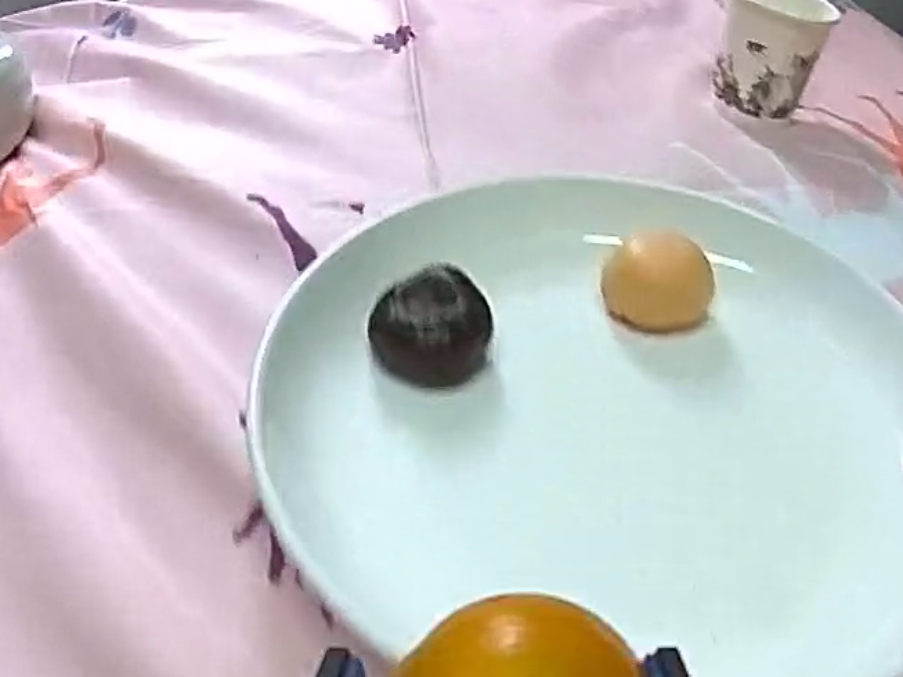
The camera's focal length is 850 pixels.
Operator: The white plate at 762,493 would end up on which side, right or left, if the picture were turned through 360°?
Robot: right
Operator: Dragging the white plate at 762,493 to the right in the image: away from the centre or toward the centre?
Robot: away from the centre
